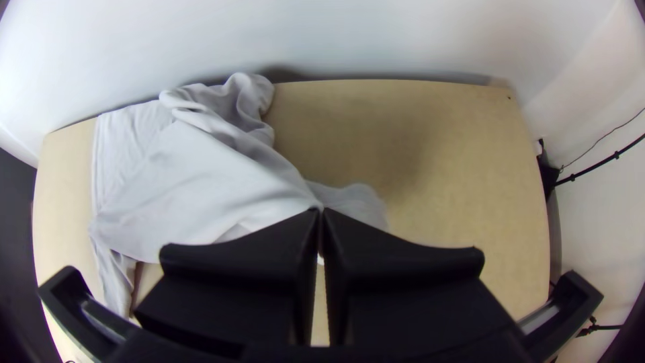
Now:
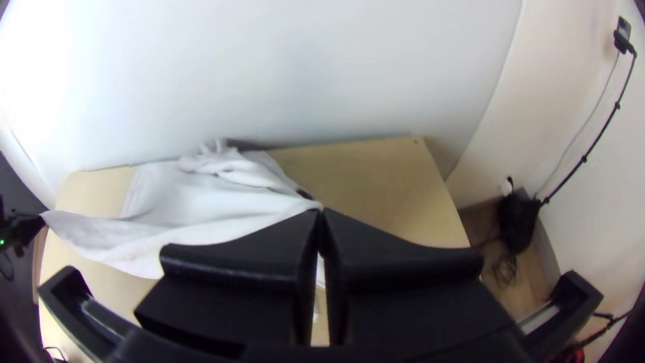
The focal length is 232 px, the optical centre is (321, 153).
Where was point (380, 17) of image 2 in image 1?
out of view
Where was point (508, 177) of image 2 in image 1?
[540, 139]
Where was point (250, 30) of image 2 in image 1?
out of view
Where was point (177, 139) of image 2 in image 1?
[167, 71]
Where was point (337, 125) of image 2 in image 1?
[420, 54]
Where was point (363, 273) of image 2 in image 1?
on the gripper
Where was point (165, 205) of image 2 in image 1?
[157, 182]
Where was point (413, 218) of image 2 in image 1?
[511, 205]
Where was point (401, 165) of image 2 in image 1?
[498, 127]
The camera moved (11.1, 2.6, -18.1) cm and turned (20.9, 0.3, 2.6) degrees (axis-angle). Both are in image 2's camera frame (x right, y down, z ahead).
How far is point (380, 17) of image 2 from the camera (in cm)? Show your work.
Same point in image 1: out of view, so can't triangulate
Depth ≈ 35.4 cm
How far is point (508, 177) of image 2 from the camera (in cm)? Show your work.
Same point in image 1: (540, 139)
Lens distortion: too large to triangulate
Depth ≈ 97.5 cm
